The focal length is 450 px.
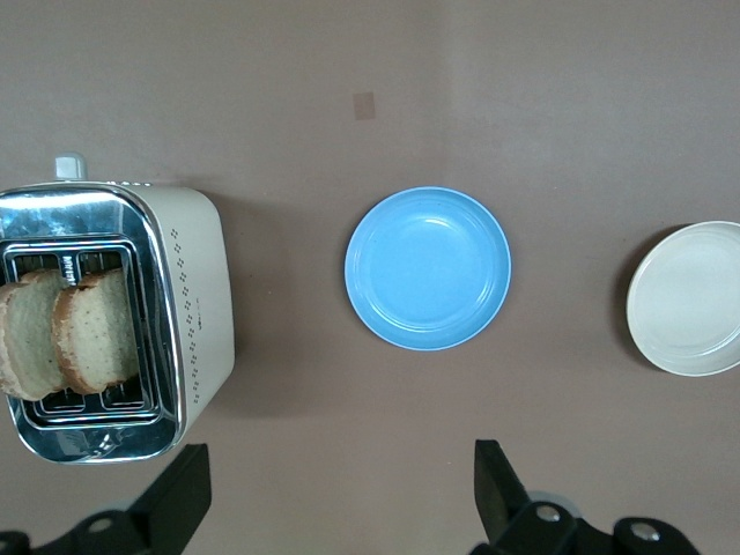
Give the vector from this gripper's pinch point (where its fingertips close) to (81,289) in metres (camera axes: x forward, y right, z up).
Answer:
(0.188, -0.221, 0.057)

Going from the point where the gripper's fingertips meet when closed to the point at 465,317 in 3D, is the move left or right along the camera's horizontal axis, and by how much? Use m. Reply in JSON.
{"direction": "right", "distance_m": 0.124}

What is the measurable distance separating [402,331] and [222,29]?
0.406 metres

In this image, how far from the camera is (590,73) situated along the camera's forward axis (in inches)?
20.38

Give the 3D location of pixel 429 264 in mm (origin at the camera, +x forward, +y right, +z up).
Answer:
(551, 68, 22)

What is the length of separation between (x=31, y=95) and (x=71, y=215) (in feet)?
0.862

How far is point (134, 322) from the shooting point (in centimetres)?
38.3

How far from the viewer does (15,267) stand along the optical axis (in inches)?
14.53

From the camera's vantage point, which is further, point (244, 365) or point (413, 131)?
point (244, 365)

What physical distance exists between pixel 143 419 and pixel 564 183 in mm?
520

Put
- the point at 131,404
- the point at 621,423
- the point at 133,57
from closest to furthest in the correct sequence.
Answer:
the point at 131,404 < the point at 133,57 < the point at 621,423

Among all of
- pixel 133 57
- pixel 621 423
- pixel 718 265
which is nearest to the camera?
pixel 133 57

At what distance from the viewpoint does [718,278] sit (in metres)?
0.549

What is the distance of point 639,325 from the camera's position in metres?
0.565

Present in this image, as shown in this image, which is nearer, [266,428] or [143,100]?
[143,100]

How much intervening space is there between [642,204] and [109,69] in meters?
0.649

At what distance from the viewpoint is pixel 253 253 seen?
1.799ft

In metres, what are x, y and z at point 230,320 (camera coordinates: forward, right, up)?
(0.536, -0.171, -0.046)

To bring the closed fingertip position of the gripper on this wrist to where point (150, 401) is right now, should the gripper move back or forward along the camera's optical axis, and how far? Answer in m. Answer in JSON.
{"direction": "forward", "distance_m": 0.231}

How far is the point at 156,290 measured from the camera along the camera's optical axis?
0.377 meters

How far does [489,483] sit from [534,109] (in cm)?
49.9

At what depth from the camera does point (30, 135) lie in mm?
515

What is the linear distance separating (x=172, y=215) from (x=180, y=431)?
19.6 centimetres

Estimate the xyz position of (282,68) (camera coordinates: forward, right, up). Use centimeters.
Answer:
(50.8, -10.4, 24.4)

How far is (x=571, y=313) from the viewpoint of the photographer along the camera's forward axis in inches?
22.56

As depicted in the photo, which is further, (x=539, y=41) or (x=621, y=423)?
(x=621, y=423)

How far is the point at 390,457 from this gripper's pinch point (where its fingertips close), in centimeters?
47.6
